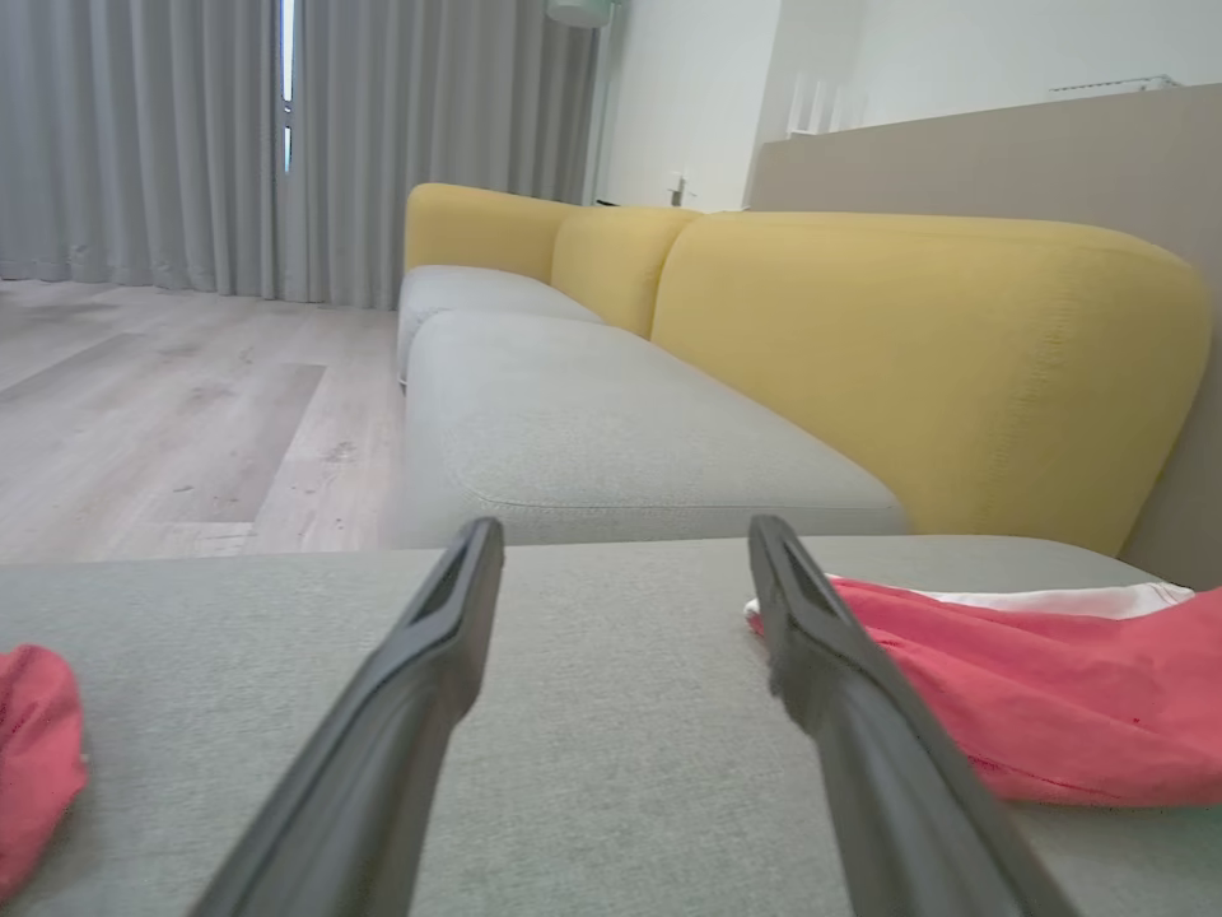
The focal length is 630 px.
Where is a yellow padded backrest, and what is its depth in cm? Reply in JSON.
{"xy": [980, 348], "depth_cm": 72.7}
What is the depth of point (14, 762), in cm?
17.7
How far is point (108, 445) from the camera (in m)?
1.31
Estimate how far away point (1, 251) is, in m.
2.71
